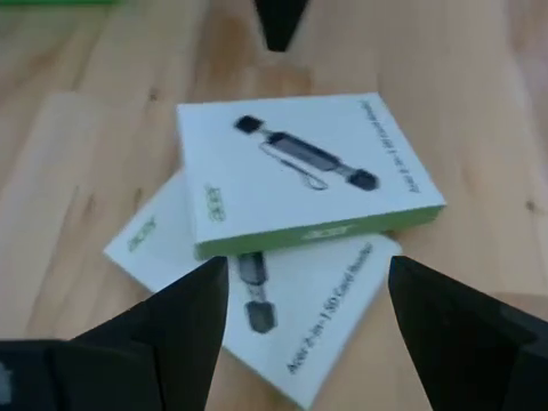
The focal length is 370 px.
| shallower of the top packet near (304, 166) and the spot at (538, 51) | top packet near (304, 166) |
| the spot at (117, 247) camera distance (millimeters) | 175 |
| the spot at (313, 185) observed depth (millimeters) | 167 |
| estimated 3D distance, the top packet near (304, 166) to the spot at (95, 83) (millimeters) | 167 |
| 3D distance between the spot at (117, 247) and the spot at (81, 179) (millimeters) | 65 |
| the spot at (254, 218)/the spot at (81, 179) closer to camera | spot at (254, 218) |
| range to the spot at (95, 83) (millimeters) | 250 |
